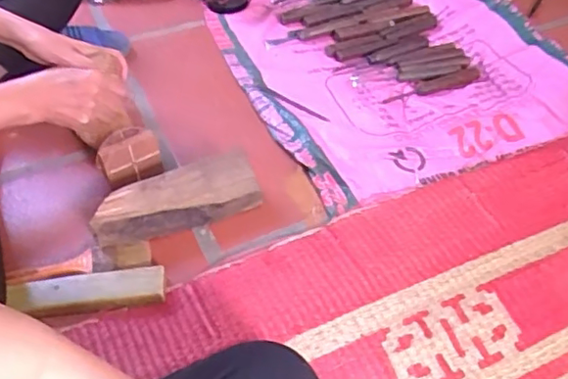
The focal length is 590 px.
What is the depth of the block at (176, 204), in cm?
71.3
